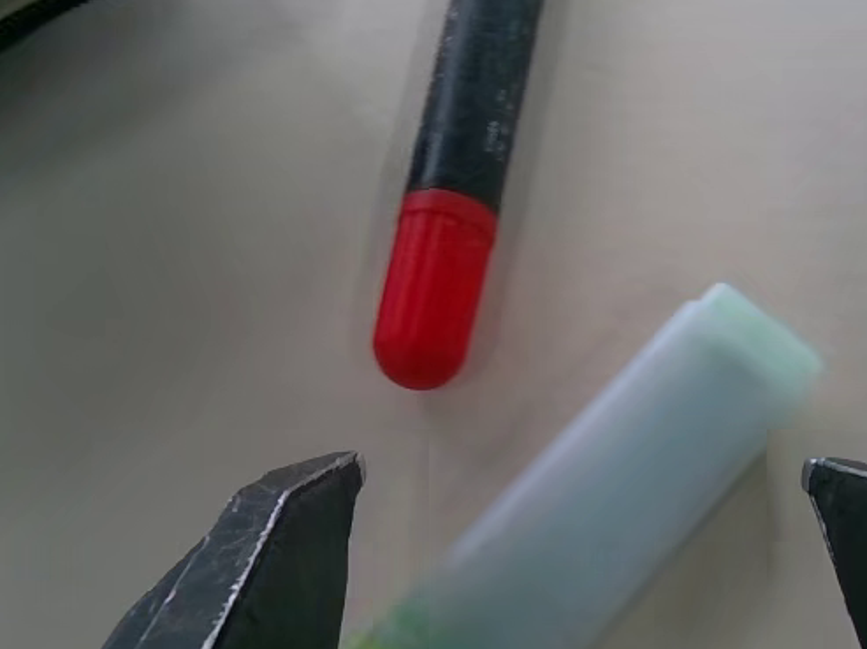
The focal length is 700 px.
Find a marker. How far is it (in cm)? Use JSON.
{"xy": [461, 155], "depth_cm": 12.6}
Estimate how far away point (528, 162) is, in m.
0.130
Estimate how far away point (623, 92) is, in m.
0.132
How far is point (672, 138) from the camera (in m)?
0.129
